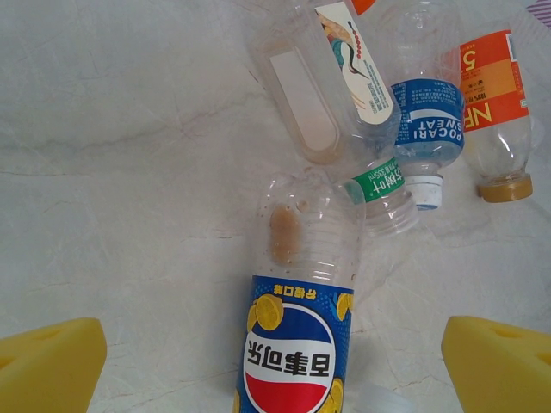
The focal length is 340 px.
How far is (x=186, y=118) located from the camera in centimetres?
21.0

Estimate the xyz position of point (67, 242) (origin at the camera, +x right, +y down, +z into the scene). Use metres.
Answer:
(-0.104, 0.018, 0.172)

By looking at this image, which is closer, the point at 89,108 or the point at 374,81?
the point at 89,108

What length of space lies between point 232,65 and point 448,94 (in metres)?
0.15

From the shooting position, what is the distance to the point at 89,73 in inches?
7.39

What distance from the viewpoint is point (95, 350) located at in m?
0.09

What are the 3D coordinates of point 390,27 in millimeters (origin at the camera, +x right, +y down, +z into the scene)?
(95, -142, 265)

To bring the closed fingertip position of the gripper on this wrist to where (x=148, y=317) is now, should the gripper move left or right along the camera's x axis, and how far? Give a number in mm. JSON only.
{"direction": "left", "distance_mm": 68}

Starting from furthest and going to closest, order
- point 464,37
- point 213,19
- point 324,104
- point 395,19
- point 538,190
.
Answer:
point 538,190 → point 464,37 → point 395,19 → point 213,19 → point 324,104

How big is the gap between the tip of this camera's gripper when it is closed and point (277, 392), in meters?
0.08

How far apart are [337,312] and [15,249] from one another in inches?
6.31

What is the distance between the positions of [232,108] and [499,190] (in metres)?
0.26

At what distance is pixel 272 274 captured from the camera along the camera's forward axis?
175mm

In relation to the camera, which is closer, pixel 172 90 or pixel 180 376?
pixel 180 376

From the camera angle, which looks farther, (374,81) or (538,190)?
(538,190)

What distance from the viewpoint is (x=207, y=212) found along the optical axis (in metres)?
0.21

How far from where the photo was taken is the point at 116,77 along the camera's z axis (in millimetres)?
194

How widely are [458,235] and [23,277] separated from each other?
0.34 meters

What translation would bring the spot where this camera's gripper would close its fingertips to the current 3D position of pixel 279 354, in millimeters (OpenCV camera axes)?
(3, 35, 69)

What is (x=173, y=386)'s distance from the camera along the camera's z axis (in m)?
0.18

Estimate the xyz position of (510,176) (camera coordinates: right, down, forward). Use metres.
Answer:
(0.220, -0.028, 0.308)

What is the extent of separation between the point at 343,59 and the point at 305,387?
0.18 meters

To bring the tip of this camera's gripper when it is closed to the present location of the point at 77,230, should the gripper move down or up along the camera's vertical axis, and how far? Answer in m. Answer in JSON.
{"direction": "up", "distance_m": 0.023}

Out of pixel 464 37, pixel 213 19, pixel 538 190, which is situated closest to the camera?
pixel 213 19

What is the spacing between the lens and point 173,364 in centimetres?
18.7

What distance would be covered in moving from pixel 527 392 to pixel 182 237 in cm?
16.9

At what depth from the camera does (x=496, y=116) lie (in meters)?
0.29
